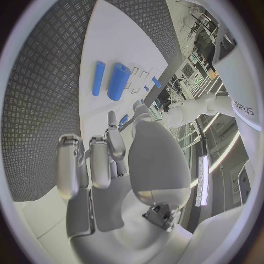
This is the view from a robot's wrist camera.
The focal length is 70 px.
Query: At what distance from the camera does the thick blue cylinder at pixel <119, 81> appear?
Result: 5.0 inches
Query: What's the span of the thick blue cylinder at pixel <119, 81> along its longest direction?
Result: 2.4 inches
